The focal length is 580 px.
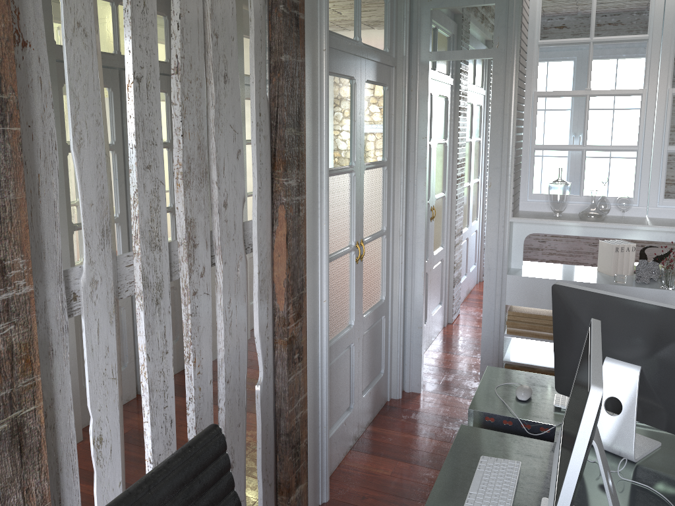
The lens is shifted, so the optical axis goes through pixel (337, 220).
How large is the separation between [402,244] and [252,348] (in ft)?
5.65

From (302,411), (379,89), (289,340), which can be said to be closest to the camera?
(289,340)

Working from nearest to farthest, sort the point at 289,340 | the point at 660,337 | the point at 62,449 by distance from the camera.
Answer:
the point at 62,449 < the point at 660,337 < the point at 289,340

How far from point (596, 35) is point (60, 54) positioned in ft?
9.96

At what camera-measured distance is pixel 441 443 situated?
3.24 metres

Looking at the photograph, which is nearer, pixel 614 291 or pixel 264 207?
pixel 264 207

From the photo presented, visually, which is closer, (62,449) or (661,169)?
(62,449)

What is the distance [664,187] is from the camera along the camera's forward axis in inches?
135

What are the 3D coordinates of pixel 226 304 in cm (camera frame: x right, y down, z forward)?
(-38, 28, 197)

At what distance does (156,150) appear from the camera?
1.61 m

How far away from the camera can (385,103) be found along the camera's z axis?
3386 mm

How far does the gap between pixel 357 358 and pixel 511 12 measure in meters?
2.12

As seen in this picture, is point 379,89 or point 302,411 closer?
point 302,411

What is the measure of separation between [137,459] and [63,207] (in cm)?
138

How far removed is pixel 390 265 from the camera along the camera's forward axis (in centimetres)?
361

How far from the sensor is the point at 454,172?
5.05m

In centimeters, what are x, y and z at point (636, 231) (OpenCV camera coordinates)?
(173, 6, 338)

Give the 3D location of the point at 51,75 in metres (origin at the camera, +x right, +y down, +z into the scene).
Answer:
(-1.44, -0.73, 2.93)

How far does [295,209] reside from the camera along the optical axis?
2.30 m

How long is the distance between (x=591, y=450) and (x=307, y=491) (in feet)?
4.23

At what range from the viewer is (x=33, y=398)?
4.08 ft

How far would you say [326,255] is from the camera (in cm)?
255

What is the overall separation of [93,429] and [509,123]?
2727 mm
